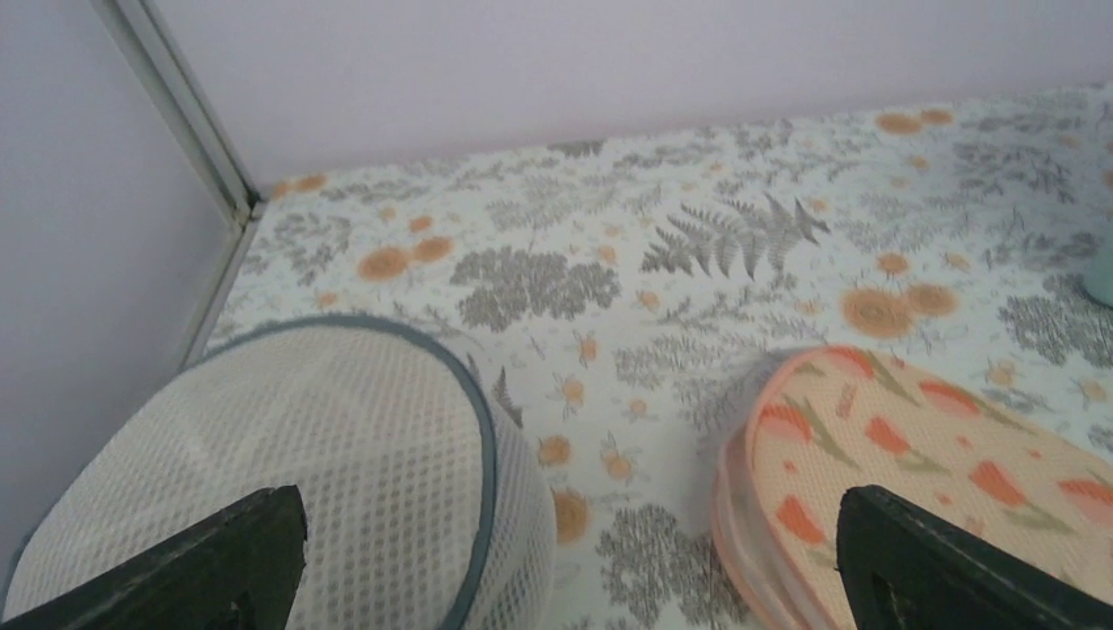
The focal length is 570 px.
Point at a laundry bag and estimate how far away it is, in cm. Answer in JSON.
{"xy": [334, 407], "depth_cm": 18.6}
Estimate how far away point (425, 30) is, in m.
0.481
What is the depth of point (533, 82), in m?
0.523
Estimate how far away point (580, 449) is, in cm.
32.9
